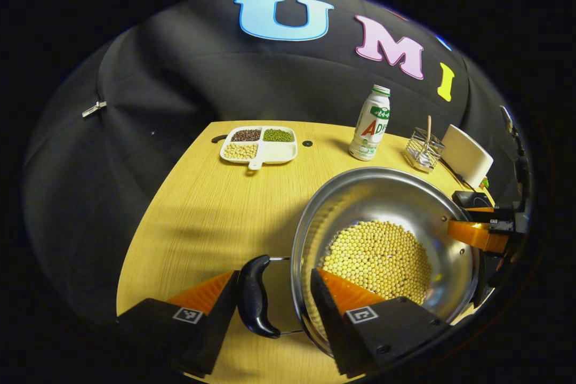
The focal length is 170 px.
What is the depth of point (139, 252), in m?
0.177
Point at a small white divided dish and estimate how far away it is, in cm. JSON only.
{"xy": [277, 152], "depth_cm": 33.5}
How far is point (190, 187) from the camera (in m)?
0.277
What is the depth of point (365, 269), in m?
0.171
